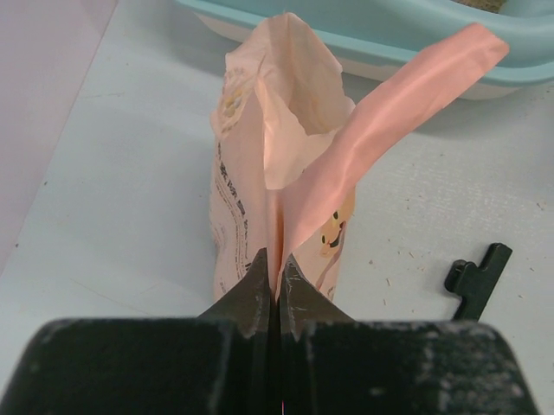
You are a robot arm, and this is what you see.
Distance of the surface at x=12, y=108 from the lens? Answer in a sentence.
Along the camera's viewing axis, the surface at x=12, y=108 is 40 centimetres out.
Depth estimate for the surface at x=10, y=252, please. Answer in a sentence.
The surface at x=10, y=252 appears at a camera distance of 46 centimetres.
is the surface at x=12, y=111 more distant from the lens than the surface at x=530, y=281
Write 1 for yes and 0 for no.
1
The surface at x=492, y=241 or the surface at x=61, y=28: which one is nearer the camera? Answer in a sentence.
Weighing the surface at x=492, y=241 against the surface at x=61, y=28 for camera distance, the nearer is the surface at x=492, y=241.
Is the surface at x=507, y=218 less than 10 centimetres out from the lens? Write 1 for yes and 0 for no.
0
